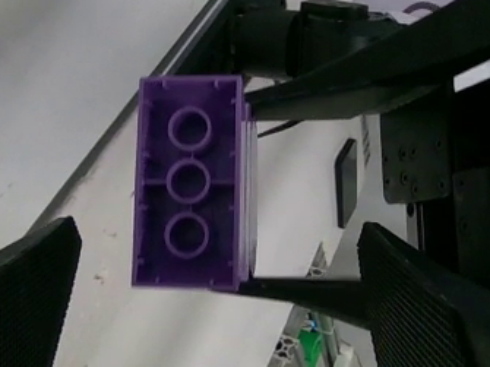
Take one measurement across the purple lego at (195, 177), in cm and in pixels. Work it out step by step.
True span ≈ 6.2 cm
Edges: (192, 286), (199, 76)
Span in pixels = sqrt((199 - 192)^2 + (286 - 76)^2) = 210 px
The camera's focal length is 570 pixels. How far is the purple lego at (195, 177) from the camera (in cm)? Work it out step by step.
Distance = focal length * true span / span in pixels = 570 * 6.2 / 210 = 16.8 cm
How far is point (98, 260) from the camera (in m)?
0.409
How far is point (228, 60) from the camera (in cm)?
50.5
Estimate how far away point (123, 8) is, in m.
0.390
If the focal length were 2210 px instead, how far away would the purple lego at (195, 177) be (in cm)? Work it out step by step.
Distance = focal length * true span / span in pixels = 2210 * 6.2 / 210 = 65.2 cm
